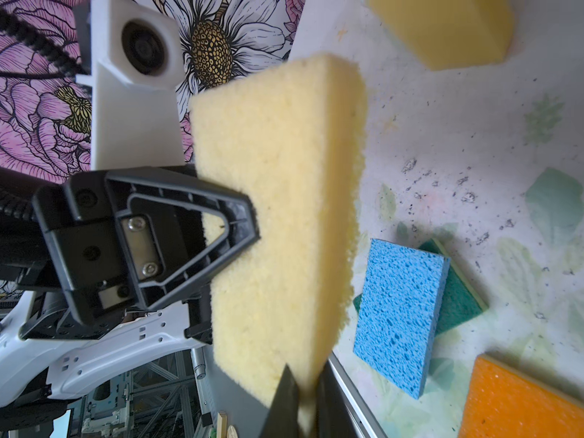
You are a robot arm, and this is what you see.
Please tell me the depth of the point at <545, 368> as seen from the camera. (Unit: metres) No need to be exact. Maybe 0.16 metres.
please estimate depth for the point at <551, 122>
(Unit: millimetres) Approximately 173 millimetres.
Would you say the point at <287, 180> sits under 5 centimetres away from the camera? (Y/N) N.
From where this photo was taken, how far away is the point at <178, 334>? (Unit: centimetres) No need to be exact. It's roughly 33 centimetres from the lens.
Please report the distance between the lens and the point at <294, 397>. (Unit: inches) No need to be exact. It's about 3 inches away.
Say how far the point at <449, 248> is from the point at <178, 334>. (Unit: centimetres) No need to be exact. They're about 34 centimetres apart.
